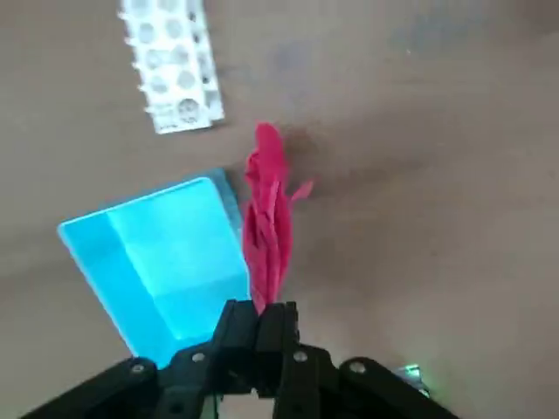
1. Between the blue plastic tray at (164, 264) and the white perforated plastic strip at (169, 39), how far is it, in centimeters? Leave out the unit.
36.5
